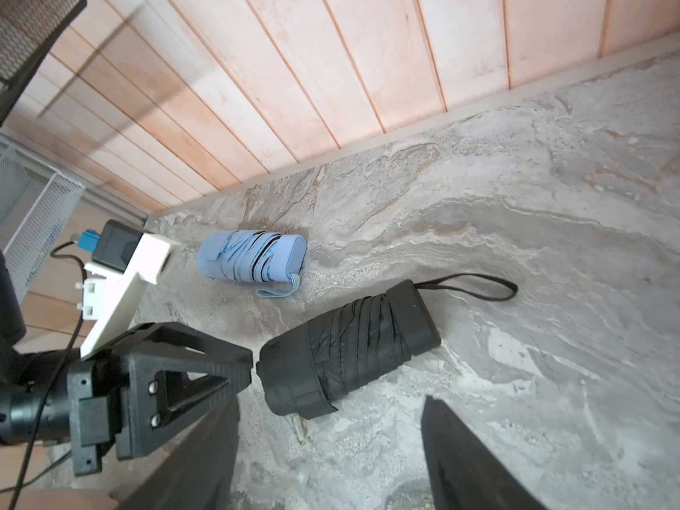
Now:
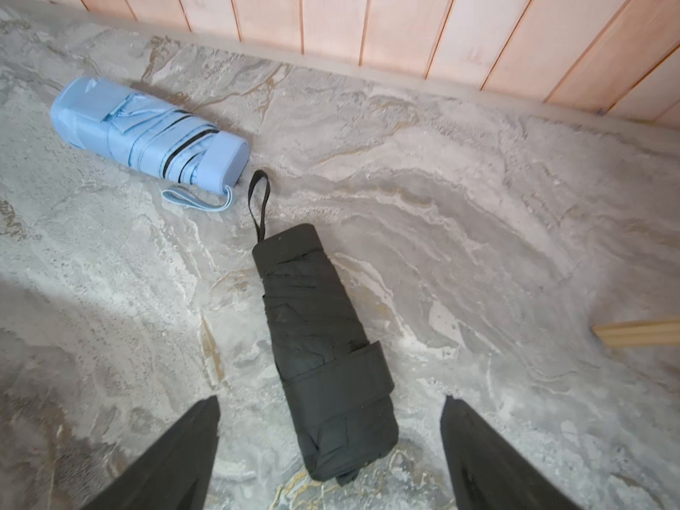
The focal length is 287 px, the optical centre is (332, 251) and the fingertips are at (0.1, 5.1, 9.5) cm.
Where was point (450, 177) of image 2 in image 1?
[484, 192]
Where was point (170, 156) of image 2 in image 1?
[253, 265]
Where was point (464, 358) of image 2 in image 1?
[546, 392]
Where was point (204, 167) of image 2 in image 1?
[273, 265]
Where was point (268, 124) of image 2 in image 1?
[317, 215]
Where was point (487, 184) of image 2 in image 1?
[531, 182]
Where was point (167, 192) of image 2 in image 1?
[260, 290]
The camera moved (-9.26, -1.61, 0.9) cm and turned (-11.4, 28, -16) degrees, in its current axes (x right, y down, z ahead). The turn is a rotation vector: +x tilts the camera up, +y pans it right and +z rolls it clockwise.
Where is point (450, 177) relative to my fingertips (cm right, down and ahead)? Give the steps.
Same point in image 1: (484, 192)
Lens distortion: small
With the camera's turn undone = (484, 192) rotated by (11.4, -28, 16) degrees = (353, 164)
Disparity in x = 353 - 450 = -97 px
Pixels from centre = 353 - 332 = 21 px
Depth = (focal length * move right - pixels from centre * move ahead) / disparity = (287 * (-9.26) - 21 * 0.9) / (-97) = (-2657.62 - 18.9) / (-97) = -2676.52 / (-97) = 27.6 cm
Right of the camera: about 11.4 cm
Down from the camera: about -6.6 cm
From the fingertips = (right, down, depth) - fingertips = (11.4, -6.6, 27.6) - (0.1, 5.1, 9.5) = (11.3, -11.7, 18.1) cm
Between the fingers? no
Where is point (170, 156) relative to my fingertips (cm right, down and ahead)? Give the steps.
Same point in image 1: (253, 265)
Lens distortion: small
With the camera's turn undone = (253, 265) rotated by (11.4, -28, 16) degrees = (67, 147)
Disparity in x = 67 - 170 = -103 px
Pixels from centre = 67 - 332 = -265 px
Depth = (focal length * move right - pixels from centre * move ahead) / disparity = (287 * (-9.26) - (-265) * 0.9) / (-103) = (-2657.62 - (-238.5)) / (-103) = -2419.12 / (-103) = 23.5 cm
Right of the camera: about -13.3 cm
Down from the camera: about -7.2 cm
From the fingertips = (right, down, depth) - fingertips = (-13.3, -7.2, 23.5) - (0.1, 5.1, 9.5) = (-13.4, -12.3, 14.0) cm
Between the fingers? no
